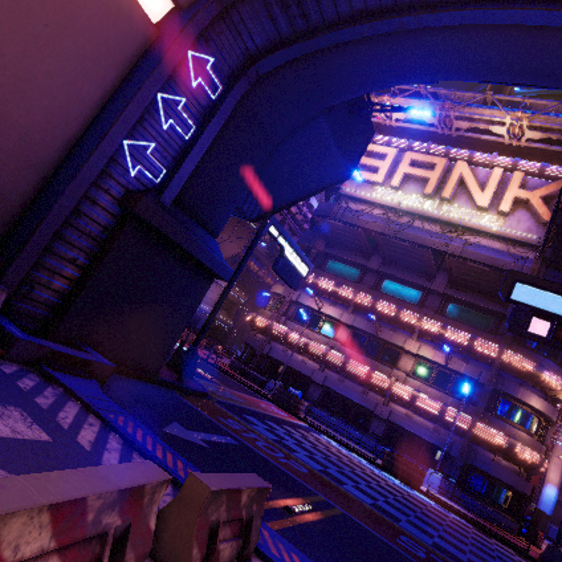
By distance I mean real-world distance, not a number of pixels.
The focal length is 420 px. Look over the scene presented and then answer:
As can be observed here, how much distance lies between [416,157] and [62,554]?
111 feet

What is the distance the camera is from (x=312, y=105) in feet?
45.2

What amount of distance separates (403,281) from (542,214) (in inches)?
398

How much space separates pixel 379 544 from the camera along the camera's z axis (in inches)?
354

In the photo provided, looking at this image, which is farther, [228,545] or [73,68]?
[73,68]

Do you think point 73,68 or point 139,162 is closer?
point 73,68

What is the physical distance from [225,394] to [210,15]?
14.7 metres

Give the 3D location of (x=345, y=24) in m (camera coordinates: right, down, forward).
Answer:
(1.72, -6.83, 10.82)

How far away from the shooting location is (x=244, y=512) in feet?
16.7

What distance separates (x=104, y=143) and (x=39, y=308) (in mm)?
3914

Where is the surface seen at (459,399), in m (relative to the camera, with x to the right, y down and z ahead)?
(11.33, 7.41, 26.81)

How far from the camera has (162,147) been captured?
1075 centimetres

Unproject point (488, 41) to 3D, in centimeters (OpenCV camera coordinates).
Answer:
(554, -639, 1073)

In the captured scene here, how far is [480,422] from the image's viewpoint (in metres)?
25.0

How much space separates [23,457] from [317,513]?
592 centimetres

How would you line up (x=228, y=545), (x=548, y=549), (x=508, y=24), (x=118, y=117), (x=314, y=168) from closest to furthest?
1. (x=228, y=545)
2. (x=118, y=117)
3. (x=508, y=24)
4. (x=314, y=168)
5. (x=548, y=549)

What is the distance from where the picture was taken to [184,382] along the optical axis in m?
14.8

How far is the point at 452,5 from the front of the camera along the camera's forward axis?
959 cm

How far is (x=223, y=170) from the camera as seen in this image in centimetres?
1280

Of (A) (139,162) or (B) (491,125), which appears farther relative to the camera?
(B) (491,125)

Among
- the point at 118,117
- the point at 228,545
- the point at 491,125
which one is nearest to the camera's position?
the point at 228,545

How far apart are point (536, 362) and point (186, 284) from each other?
888 inches

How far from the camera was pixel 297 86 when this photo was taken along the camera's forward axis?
13022 mm
